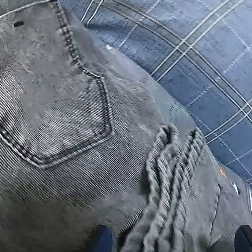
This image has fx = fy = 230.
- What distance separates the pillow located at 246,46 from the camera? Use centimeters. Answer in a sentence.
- Relative to the camera, the pillow located at 246,46 sits at a depth of 28.5 centimeters.
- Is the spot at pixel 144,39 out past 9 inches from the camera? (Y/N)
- Y
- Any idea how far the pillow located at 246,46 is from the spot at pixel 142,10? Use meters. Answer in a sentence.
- The vector from the pillow located at 246,46 to the spot at pixel 142,10 has a length of 0.158 meters.
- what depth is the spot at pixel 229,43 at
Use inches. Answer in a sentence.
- From the viewpoint of this photo, the spot at pixel 229,43 is 11.3 inches away.
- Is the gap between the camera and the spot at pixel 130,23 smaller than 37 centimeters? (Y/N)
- Y
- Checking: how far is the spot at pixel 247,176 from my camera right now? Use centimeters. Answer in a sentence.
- In camera coordinates, the spot at pixel 247,176 has a depth of 37.6 centimeters.
